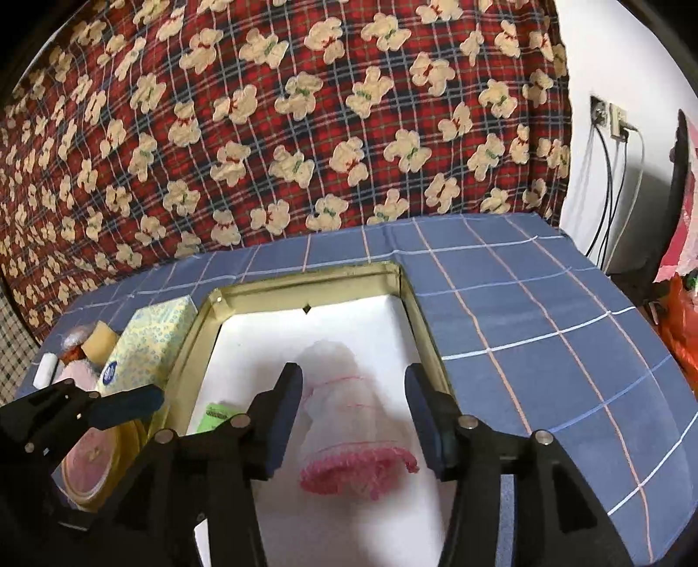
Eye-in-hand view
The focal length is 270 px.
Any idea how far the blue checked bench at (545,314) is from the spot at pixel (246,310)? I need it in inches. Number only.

12.6

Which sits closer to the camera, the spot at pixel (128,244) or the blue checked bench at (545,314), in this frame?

blue checked bench at (545,314)

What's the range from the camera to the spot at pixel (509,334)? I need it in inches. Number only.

8.8

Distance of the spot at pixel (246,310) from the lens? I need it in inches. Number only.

10.6

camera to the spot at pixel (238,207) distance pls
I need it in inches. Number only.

15.8

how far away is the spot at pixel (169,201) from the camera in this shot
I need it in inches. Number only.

14.2

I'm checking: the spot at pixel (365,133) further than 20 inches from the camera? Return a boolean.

False

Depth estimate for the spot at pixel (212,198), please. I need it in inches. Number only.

14.9

